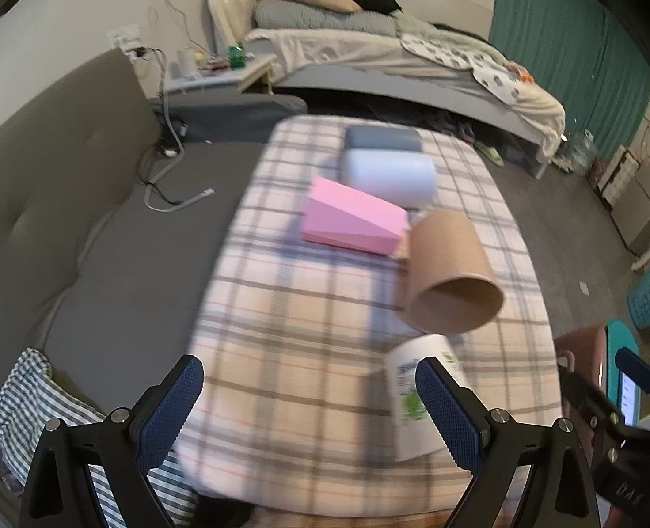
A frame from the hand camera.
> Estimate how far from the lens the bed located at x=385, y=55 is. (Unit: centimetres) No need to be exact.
Roughly 109 cm
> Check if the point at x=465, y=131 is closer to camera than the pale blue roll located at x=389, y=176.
No
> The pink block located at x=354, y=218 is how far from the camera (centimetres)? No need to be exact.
Roughly 25 cm
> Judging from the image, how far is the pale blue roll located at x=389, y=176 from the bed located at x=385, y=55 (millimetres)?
Roughly 1315 mm
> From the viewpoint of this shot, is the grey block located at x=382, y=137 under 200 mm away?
No
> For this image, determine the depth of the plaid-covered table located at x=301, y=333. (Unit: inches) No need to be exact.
Roughly 9 in
